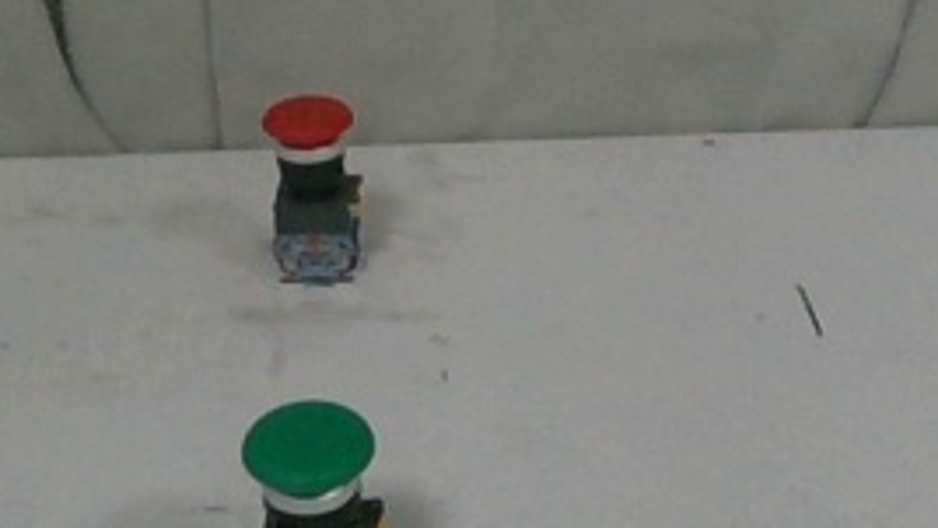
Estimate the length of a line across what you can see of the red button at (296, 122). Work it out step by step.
True size ≈ 3.7 cm
Edge pixels: (264, 122), (351, 122)
Size in pixels = 351 - 264 = 87 px
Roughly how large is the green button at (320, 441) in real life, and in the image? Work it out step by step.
True size ≈ 3.6 cm
Edge pixels: (254, 475), (364, 420)
Size in pixels = √((364 - 254)² + (475 - 420)²) = 123 px
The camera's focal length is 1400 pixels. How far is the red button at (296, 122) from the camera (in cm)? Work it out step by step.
Depth = focal length · true size / size in pixels = 1400 · 3.7 / 87 = 59.5 cm
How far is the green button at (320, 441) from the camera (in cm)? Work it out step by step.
Depth = focal length · true size / size in pixels = 1400 · 3.6 / 123 = 41.0 cm
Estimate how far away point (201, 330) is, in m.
0.586
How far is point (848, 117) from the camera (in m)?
0.716
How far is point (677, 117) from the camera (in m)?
0.713
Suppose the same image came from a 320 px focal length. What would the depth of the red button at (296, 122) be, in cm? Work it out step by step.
Depth = focal length · true size / size in pixels = 320 · 3.7 / 87 = 13.6 cm
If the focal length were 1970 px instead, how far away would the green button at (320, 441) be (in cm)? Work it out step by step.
Depth = focal length · true size / size in pixels = 1970 · 3.6 / 123 = 57.7 cm
